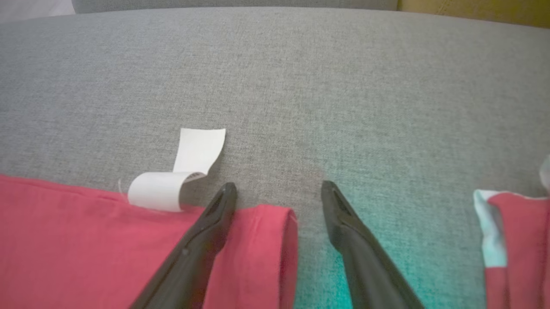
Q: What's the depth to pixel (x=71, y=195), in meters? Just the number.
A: 0.105
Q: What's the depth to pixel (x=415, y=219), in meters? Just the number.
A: 0.095
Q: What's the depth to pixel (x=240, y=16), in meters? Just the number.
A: 0.178
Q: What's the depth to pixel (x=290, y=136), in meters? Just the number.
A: 0.116
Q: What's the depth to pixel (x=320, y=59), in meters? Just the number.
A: 0.143
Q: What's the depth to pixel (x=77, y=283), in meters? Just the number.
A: 0.089
